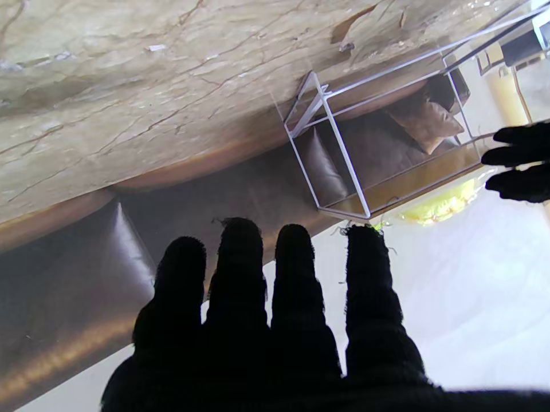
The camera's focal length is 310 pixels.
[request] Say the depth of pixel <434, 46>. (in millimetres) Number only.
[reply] 436
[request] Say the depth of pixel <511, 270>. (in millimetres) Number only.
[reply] 847
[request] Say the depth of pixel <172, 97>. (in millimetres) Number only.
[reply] 248
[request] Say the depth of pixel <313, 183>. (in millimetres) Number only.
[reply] 646
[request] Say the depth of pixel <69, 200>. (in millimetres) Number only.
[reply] 471
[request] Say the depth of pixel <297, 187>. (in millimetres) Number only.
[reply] 629
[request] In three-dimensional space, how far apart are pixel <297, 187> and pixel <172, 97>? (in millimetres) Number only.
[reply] 405
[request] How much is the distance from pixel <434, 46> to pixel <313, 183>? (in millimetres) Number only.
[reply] 313
